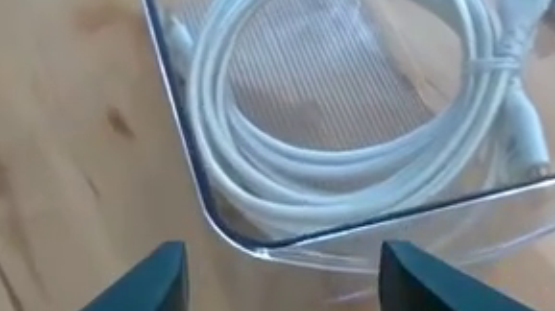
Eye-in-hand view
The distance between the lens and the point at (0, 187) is 30 cm.
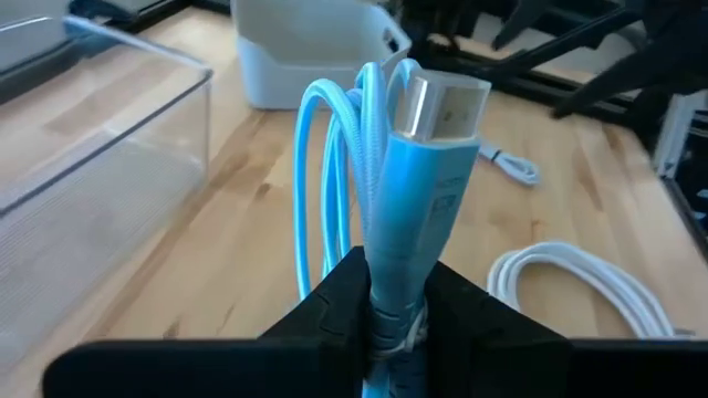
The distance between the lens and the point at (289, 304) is 26 cm.
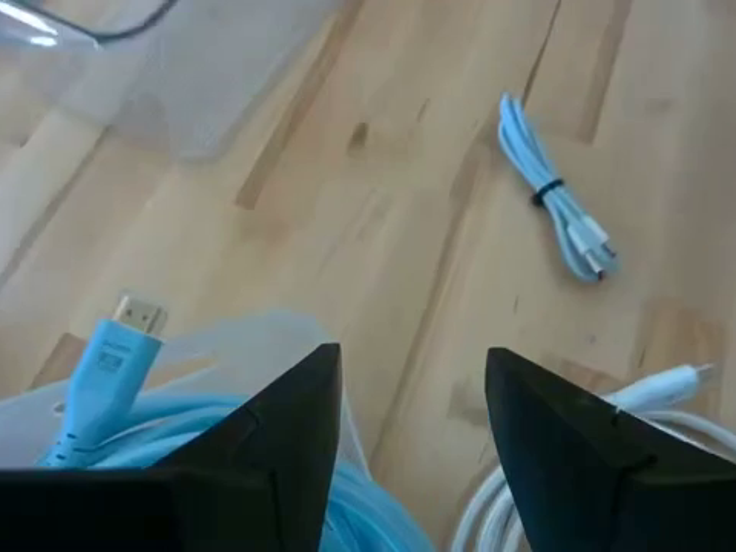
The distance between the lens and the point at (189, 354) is 24 cm.
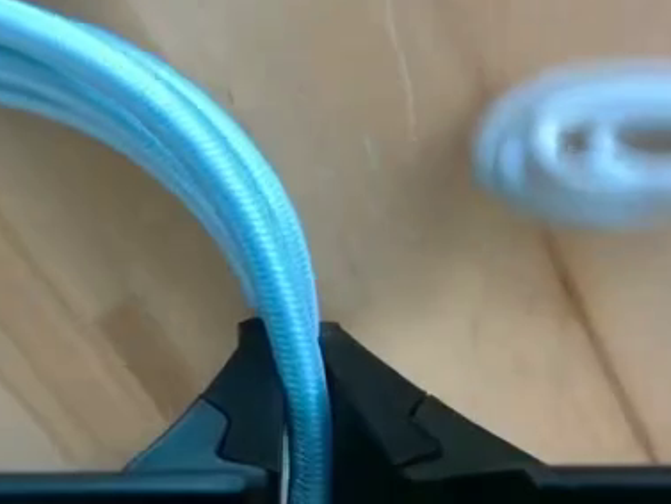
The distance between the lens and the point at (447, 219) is 11 cm.
